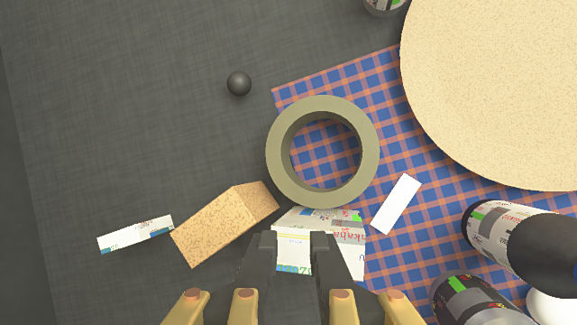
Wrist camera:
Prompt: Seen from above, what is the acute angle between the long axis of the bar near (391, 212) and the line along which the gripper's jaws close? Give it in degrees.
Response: 58

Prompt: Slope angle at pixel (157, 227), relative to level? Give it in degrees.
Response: 90

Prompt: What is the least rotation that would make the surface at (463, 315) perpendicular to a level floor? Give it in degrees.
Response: 0

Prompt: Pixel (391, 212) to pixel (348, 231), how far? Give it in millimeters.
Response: 111

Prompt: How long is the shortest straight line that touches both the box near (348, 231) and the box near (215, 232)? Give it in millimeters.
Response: 18

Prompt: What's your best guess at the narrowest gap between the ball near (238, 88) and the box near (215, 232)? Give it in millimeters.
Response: 96

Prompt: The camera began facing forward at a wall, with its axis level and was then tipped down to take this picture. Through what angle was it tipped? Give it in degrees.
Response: 79

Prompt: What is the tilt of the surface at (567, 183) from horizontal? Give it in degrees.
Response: 32

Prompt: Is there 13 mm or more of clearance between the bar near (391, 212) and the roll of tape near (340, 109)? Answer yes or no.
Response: yes

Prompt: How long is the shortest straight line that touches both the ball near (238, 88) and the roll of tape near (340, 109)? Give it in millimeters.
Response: 54

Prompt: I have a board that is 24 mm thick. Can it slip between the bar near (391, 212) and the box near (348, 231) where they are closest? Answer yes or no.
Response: no

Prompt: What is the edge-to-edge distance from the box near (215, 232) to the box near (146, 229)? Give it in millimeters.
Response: 52

